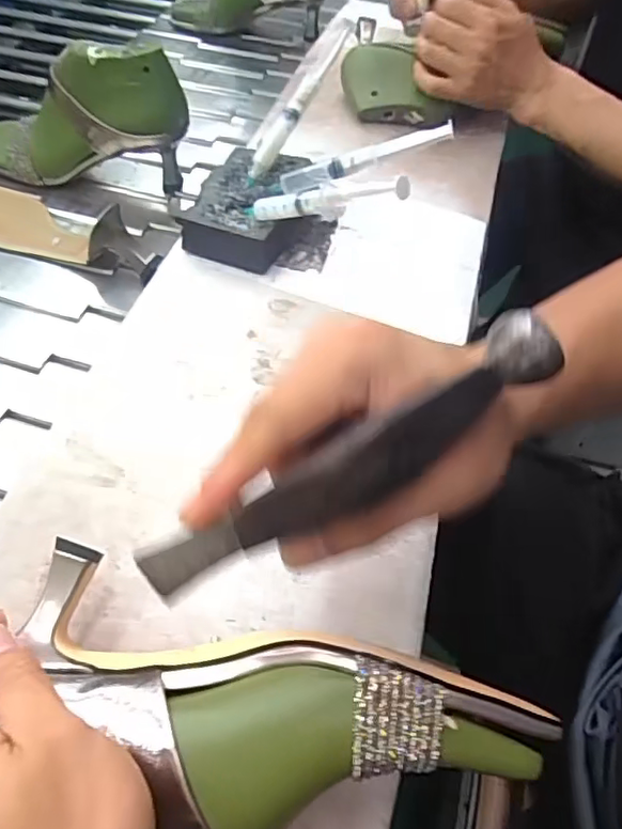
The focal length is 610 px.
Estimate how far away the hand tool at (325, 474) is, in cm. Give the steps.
Edge pixels: (154, 593), (553, 333)
Real span parallel to the image plane ≈ 16.5 cm
Span in the image = √((553 − 154)² + (593 − 333)²) = 476 px
Distance = focal length × real span / span in the image = 610 × 16.5 / 476 = 21.1 cm
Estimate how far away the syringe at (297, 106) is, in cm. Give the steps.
Edge pixels: (343, 17), (247, 176)
Real span parallel to the image plane ≈ 15.6 cm
Span in the image = √((343 − 247)² + (176 − 17)²) = 186 px
Distance = focal length × real span / span in the image = 610 × 15.6 / 186 = 51.2 cm
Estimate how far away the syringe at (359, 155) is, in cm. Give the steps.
Edge pixels: (280, 186), (453, 128)
Real span parallel to the image plane ≈ 14.4 cm
Span in the image = √((453 − 280)² + (186 − 128)²) = 182 px
Distance = focal length × real span / span in the image = 610 × 14.4 / 182 = 48.3 cm
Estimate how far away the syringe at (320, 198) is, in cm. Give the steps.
Edge pixels: (252, 218), (409, 182)
Real span parallel to the image plane ≈ 11.7 cm
Span in the image = √((409 − 252)² + (218 − 182)²) = 161 px
Distance = focal length × real span / span in the image = 610 × 11.7 / 161 = 44.3 cm
